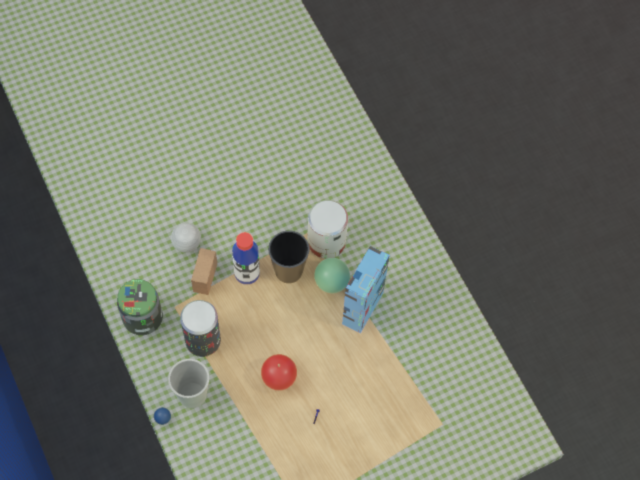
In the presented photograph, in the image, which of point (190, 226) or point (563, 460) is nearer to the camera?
point (190, 226)

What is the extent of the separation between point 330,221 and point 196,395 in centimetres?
40.5

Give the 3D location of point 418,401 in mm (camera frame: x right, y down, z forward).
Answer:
(179, 294, 2252)

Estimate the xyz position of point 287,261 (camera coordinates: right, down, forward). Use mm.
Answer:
(-62, 41, 2362)

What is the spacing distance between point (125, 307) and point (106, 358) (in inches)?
37.39

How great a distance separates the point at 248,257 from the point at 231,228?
165 millimetres

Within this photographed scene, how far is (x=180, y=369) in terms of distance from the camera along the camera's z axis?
7.203 feet

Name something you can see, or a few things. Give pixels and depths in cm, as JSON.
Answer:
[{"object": "ball", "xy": [186, 237], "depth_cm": 232.5}]

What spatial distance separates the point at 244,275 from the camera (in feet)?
7.562

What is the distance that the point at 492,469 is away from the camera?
2201 millimetres

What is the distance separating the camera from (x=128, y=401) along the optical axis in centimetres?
307.6

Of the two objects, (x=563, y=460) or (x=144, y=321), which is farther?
(x=563, y=460)

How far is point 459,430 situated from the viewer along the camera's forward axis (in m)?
2.231

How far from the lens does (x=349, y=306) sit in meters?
2.221

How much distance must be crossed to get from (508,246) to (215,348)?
1243mm

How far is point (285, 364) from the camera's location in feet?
7.266

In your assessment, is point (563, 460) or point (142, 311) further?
point (563, 460)

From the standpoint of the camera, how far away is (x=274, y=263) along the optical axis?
2.264 metres
